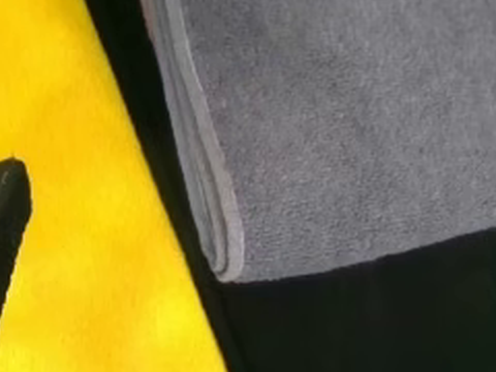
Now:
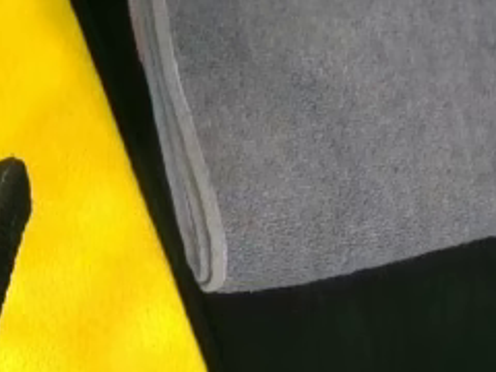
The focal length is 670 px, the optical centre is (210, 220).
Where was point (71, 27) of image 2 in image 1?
[76, 4]
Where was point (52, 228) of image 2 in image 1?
[60, 218]
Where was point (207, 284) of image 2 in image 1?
[224, 273]
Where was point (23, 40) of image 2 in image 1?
[26, 17]
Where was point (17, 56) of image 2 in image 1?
[19, 35]
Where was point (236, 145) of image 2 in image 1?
[252, 126]
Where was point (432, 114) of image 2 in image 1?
[459, 91]
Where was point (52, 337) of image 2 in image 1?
[62, 332]
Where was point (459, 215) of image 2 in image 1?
[488, 198]
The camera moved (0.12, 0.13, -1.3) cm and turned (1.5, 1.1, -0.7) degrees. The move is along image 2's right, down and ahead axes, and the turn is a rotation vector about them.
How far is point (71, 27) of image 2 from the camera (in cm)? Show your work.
Same point in image 1: (76, 4)
Lens distortion: small
Without the rotation = (76, 4) rotated by (-1.5, -1.1, 0.7) degrees = (66, 21)
Shift in y = 21 − 27 = -6 px, too small to triangulate
Depth ≈ 24.2 cm
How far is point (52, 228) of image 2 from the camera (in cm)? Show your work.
Same point in image 1: (60, 218)
Lens distortion: small
Without the rotation = (60, 218) rotated by (-1.5, -1.1, 0.7) degrees = (46, 234)
Shift in x = 46 − 52 = -6 px, too small to triangulate
Depth ≈ 23.5 cm
